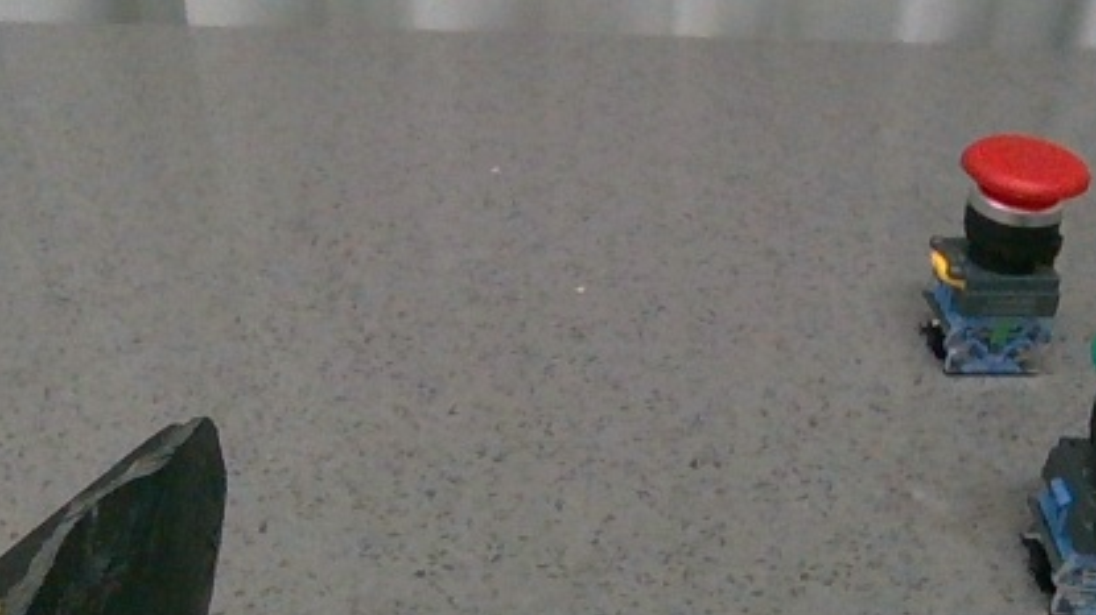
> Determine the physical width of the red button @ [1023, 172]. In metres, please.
Approximately 0.037 m
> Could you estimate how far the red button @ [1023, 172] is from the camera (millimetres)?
Approximately 326 mm
